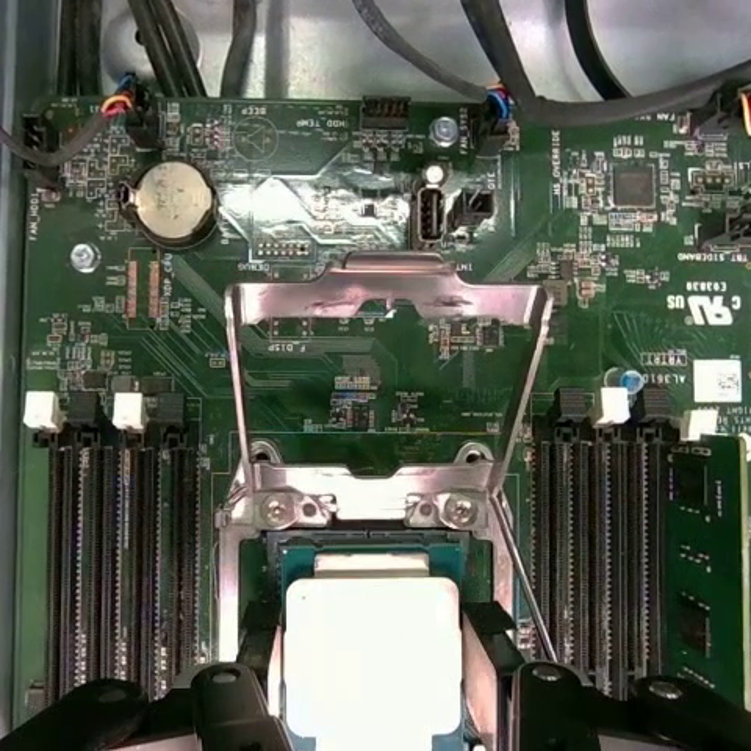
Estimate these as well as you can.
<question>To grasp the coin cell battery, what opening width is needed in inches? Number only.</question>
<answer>0.9</answer>
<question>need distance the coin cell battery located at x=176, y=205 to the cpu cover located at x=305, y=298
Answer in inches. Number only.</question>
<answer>2.5</answer>
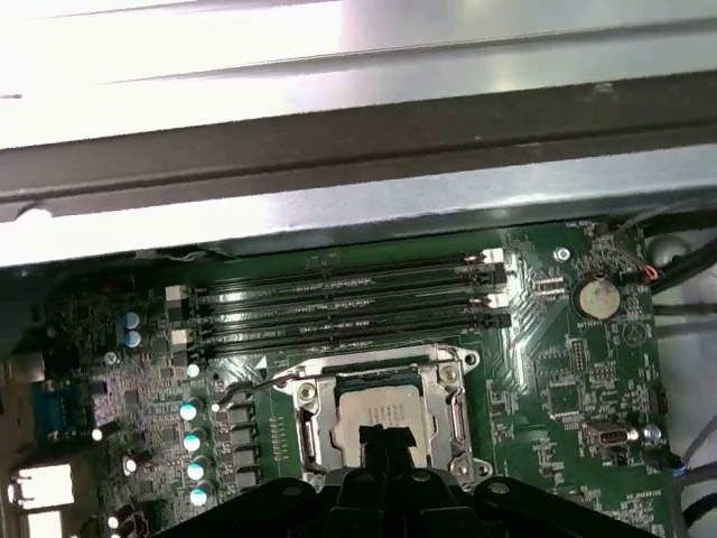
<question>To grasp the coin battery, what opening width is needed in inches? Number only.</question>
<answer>0.9</answer>
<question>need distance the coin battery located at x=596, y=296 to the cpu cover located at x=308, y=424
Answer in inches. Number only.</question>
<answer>6.1</answer>
